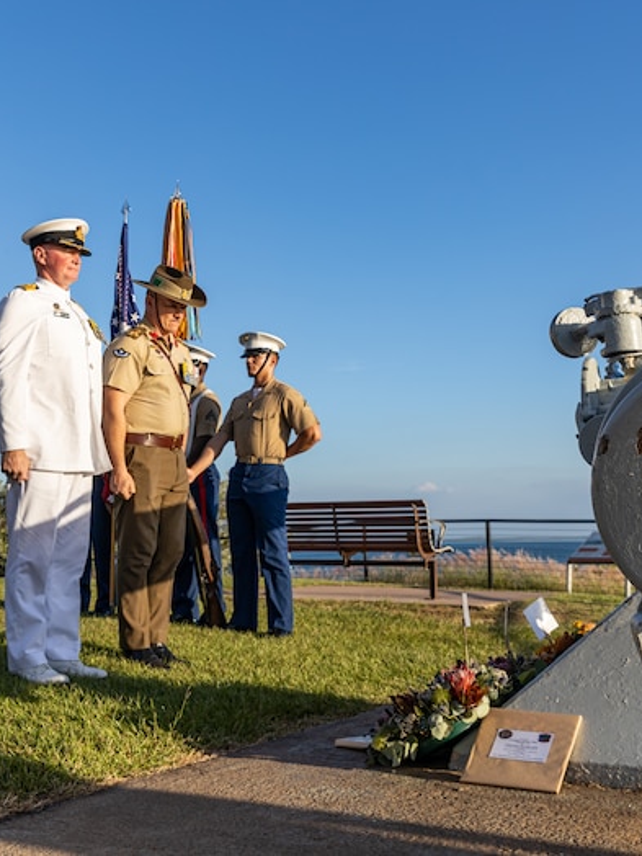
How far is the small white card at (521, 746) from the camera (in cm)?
361.9
